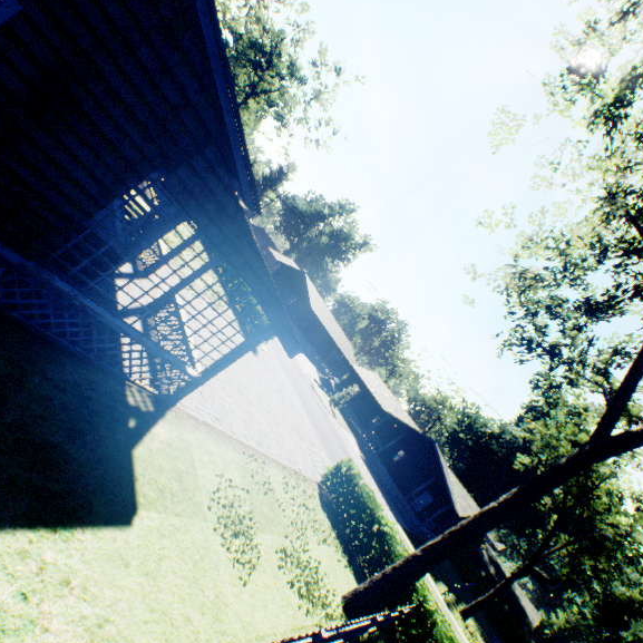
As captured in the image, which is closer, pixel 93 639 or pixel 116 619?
pixel 93 639

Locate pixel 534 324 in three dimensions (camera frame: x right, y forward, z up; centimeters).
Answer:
(927, 1597, -16)

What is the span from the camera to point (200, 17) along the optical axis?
4.20m

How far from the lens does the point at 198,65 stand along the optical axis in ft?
16.0

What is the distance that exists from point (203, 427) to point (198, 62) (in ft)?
26.7

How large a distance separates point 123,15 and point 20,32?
1146mm

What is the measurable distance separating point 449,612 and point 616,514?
14.8m

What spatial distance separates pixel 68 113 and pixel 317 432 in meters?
20.9

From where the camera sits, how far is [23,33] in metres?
3.97

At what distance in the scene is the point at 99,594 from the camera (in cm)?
435

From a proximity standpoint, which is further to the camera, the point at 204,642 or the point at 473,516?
the point at 473,516

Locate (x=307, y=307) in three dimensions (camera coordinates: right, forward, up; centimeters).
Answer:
(-214, 4966, 198)

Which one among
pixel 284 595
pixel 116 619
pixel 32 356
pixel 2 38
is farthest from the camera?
pixel 284 595

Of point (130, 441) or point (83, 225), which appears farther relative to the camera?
point (130, 441)

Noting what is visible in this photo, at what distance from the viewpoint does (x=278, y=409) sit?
17828 mm

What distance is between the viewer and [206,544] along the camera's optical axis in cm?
674

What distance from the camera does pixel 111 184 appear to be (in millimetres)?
5271

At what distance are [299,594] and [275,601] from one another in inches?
47.8

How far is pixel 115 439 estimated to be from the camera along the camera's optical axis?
6.29 meters

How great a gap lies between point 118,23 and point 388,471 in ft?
133

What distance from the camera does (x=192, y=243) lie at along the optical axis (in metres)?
12.7

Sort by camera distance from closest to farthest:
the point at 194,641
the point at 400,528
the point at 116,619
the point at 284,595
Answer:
the point at 116,619
the point at 194,641
the point at 284,595
the point at 400,528

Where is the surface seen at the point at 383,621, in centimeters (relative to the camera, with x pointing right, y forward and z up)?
(186, 1078, -906)
